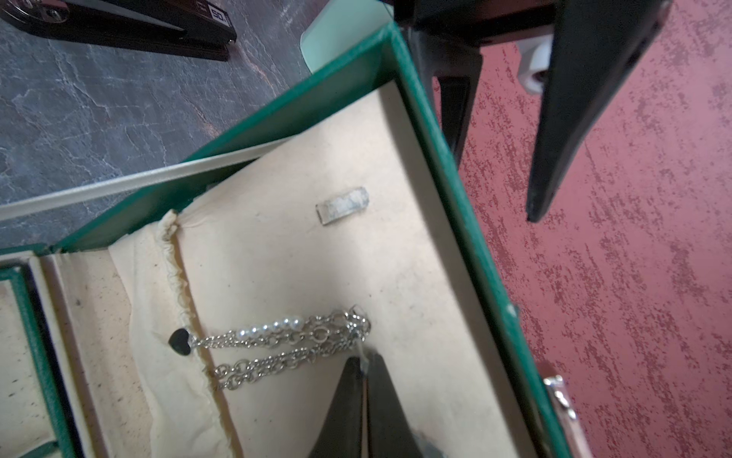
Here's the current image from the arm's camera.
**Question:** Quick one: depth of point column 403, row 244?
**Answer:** In camera coordinates, point column 403, row 244 has a depth of 9.3 cm.

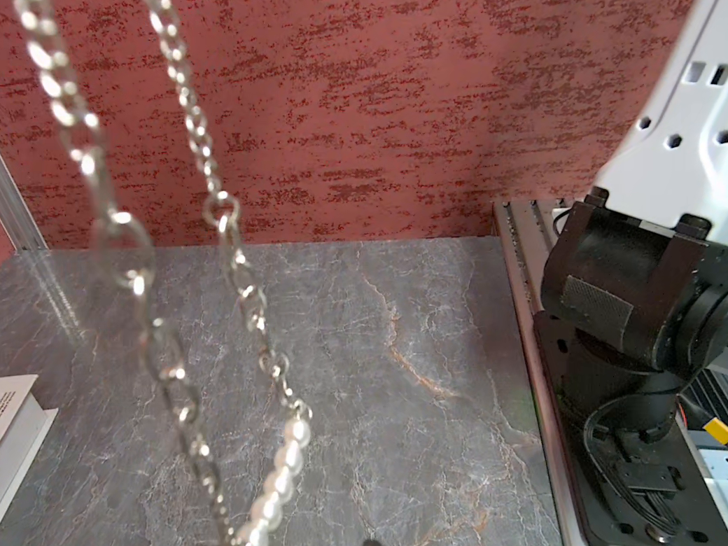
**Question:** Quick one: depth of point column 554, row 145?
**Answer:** In camera coordinates, point column 554, row 145 has a depth of 59.5 cm.

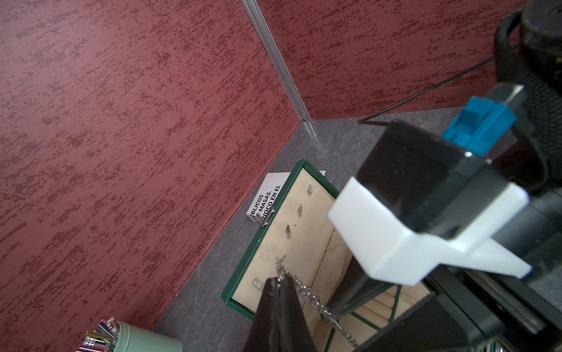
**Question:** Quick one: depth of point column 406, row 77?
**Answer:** In camera coordinates, point column 406, row 77 has a depth of 59.0 cm.

